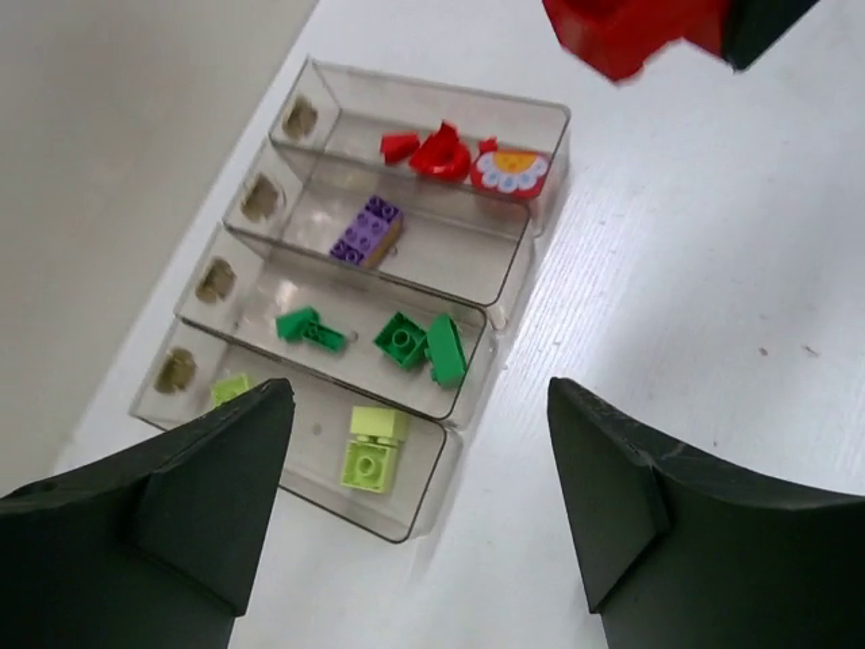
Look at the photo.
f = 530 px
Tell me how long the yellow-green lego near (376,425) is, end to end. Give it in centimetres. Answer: Measured along its longest side, the yellow-green lego near (376,425) is about 4.1 cm.
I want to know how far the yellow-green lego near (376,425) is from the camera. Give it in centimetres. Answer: Along the camera's viewing axis, the yellow-green lego near (376,425) is 36.9 cm out.
